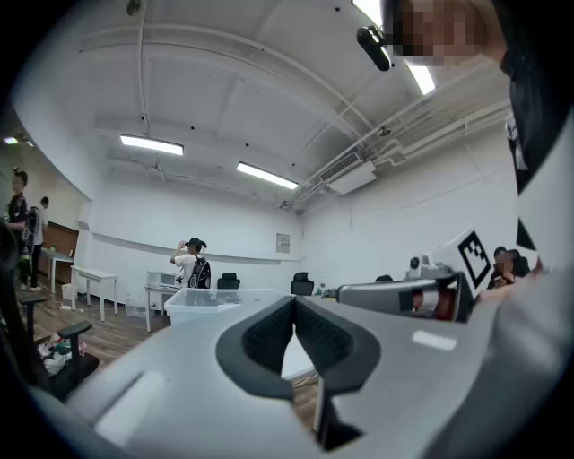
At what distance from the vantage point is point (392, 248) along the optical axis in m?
2.007

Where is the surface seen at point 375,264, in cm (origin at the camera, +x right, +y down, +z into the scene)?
(158.9, 65.6, 220.8)

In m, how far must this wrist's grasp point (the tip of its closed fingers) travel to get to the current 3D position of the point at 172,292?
2.488

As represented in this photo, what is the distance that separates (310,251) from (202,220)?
113.10 inches

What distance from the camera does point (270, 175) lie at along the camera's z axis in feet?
7.440

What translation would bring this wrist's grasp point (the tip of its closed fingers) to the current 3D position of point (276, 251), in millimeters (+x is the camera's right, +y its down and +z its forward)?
(-344, 574, 3535)

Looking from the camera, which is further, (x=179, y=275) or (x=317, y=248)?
(x=317, y=248)

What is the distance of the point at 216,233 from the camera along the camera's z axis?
2906mm

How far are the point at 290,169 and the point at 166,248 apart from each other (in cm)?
322.0

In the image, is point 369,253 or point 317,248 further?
point 317,248

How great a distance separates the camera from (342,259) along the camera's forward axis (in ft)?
9.291

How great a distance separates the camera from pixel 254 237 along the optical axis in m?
3.386

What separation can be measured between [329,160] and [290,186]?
3.475ft

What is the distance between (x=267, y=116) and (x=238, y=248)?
2760 mm

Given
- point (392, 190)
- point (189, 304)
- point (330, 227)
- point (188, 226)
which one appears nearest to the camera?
point (189, 304)

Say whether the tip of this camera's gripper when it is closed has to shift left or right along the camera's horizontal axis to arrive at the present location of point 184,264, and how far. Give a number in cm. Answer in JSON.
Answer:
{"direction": "left", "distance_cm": 138.6}

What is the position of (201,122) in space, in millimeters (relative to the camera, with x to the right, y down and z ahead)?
(-1465, -1780, 1679)

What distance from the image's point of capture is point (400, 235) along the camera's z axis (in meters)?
1.922

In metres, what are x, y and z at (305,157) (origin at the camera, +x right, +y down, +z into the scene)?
(0.337, -1.470, 2.589)

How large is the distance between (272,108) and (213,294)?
7.914ft

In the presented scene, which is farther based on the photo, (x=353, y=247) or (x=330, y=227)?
(x=330, y=227)

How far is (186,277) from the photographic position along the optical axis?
1470mm

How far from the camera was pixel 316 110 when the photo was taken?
1586mm

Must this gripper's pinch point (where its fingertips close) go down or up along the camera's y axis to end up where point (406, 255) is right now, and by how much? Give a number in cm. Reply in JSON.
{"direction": "down", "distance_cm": 38.0}

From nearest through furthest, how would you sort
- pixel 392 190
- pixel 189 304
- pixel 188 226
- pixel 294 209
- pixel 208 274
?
pixel 189 304 < pixel 208 274 < pixel 392 190 < pixel 188 226 < pixel 294 209

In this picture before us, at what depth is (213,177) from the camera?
269.5cm

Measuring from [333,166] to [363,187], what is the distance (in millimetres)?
953
